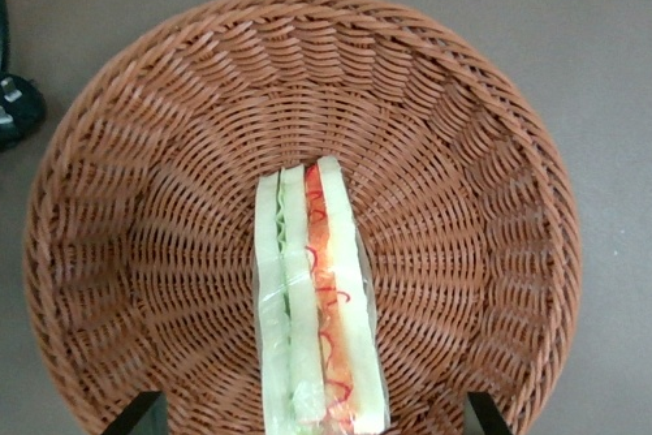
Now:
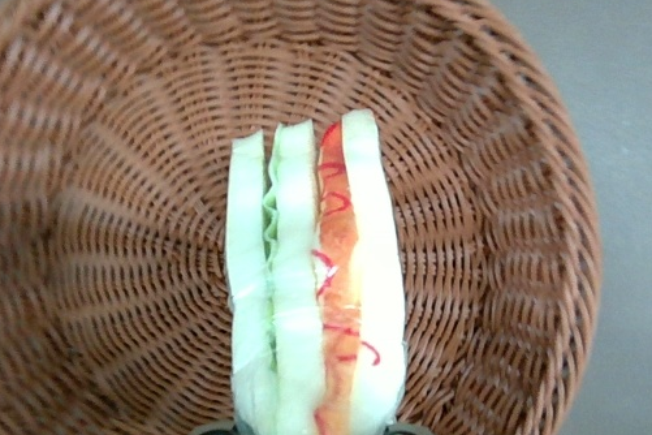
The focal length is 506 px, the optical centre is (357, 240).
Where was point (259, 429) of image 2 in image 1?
moved
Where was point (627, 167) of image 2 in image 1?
[614, 266]
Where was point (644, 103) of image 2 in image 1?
[641, 220]
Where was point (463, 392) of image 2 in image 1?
[438, 407]
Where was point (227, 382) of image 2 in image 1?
[252, 352]
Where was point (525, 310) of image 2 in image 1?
[503, 360]
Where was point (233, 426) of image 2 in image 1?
on the gripper
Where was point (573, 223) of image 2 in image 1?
[559, 307]
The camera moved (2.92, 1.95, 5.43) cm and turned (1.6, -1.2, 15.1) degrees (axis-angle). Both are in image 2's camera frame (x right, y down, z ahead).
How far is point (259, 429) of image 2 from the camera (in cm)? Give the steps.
Same point in image 1: it moved, so can't triangulate
Estimated depth ≈ 11.5 cm
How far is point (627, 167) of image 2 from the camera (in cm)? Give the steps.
Same point in image 1: (614, 266)
Lens distortion: small
Without the rotation = (614, 266) rotated by (-1.6, 1.2, -15.1) degrees = (627, 210)
Shift in y = 210 − 167 = 43 px
Pixels from centre = 210 − 240 = -30 px
Depth = (focal length × move down − pixels from centre × move ahead) ÷ shift = (506 × 1.95 − (-30) × 5.43) ÷ 43 = (986.7 − (-162.9)) ÷ 43 = 1149.6 ÷ 43 = 26.7 cm
